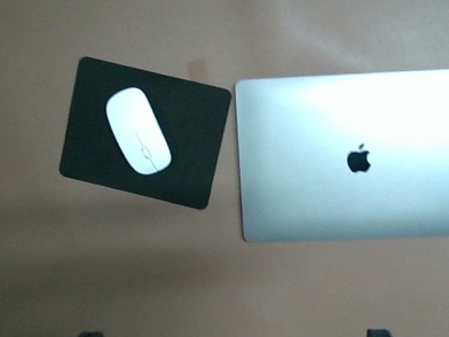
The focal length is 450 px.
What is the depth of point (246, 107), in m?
0.568
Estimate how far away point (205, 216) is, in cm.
59.3
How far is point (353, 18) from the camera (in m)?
0.556
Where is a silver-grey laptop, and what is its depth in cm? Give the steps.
Pixel: (352, 155)
Edges: (356, 74), (363, 237)
Span in pixels = √((363 - 356)² + (237 - 74)²) = 163 px
Real span ≈ 20.9 cm
Depth = focal length × real span / span in pixels = 450 × 20.9 / 163 = 57.7 cm
